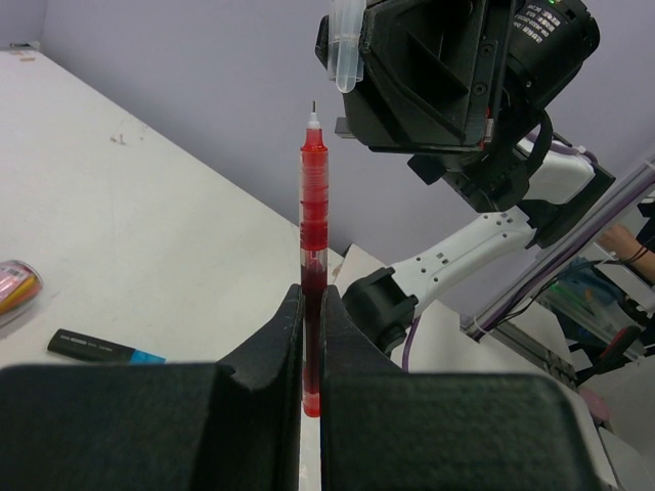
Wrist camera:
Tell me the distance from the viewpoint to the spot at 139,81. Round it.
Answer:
The camera sees the spot at 139,81 at a depth of 0.76 meters.
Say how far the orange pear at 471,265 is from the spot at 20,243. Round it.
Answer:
This image doesn't seem to have an orange pear in it.
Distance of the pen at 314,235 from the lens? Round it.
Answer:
Relative to the camera, the pen at 314,235 sits at a depth of 0.13 meters.
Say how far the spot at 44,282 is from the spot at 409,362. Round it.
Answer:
distance from the spot at 44,282 to the spot at 409,362 is roughly 0.50 meters
